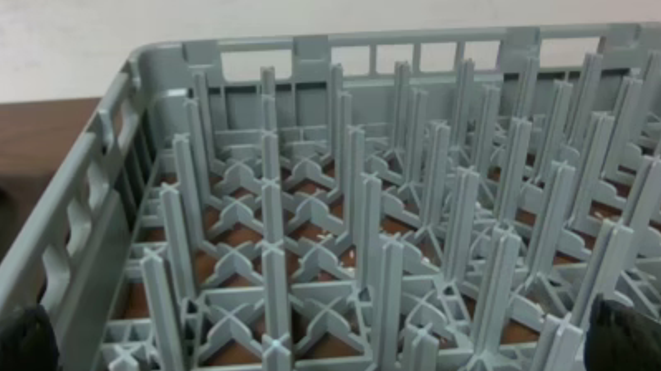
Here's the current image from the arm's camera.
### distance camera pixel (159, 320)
247 millimetres

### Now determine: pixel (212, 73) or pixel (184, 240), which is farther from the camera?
Pixel (212, 73)

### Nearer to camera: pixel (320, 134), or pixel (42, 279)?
Pixel (42, 279)

